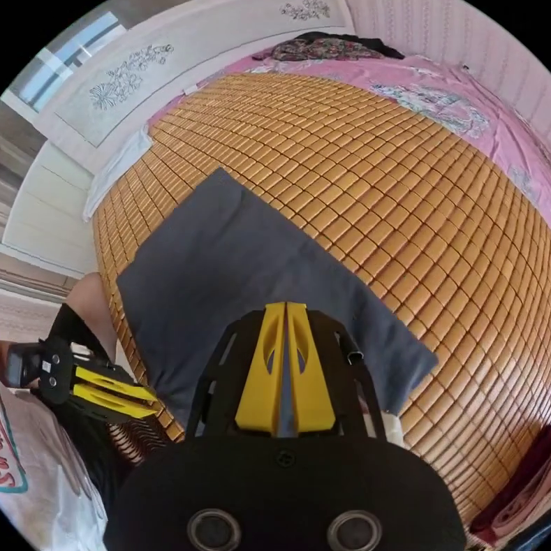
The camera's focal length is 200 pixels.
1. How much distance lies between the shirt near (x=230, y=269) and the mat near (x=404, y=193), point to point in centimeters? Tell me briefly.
The distance is about 29.0 cm.
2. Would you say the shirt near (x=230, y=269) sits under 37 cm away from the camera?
Yes.
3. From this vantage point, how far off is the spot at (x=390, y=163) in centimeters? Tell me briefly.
I'd say 27.5 cm.
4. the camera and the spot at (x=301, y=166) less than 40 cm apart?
Yes.
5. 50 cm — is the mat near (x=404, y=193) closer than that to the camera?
Yes.
